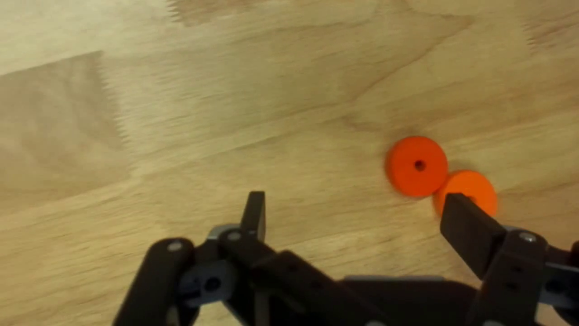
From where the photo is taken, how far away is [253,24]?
202 millimetres

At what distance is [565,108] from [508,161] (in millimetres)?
56

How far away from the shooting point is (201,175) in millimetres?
195

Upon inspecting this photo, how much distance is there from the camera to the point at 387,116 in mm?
209

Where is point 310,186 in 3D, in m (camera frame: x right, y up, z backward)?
(0.012, -0.013, -0.202)

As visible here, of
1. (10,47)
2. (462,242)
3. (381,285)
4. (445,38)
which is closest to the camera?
(381,285)

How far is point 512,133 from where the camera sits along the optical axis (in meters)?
0.219

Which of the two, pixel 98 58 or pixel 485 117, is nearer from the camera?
pixel 98 58

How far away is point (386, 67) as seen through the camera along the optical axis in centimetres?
21.0

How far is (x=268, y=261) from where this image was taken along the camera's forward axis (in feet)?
0.308

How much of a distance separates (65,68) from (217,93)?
0.086 m

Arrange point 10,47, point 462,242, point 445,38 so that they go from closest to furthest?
point 462,242
point 10,47
point 445,38

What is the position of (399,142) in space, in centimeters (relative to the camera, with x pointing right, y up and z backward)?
(6.6, 1.3, -20.3)

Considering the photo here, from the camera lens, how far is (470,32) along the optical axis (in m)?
0.218

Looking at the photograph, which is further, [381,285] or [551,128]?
[551,128]

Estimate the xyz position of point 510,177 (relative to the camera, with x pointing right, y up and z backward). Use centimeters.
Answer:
(14.4, -0.8, -21.7)

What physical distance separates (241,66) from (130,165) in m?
0.086

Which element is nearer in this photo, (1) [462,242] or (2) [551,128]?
(1) [462,242]

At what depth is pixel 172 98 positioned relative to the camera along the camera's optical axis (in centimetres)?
19.5

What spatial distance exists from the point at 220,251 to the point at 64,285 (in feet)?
0.435

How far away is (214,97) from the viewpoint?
19.8 centimetres

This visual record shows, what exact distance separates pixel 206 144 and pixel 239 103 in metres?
0.031

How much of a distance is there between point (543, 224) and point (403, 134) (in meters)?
0.111
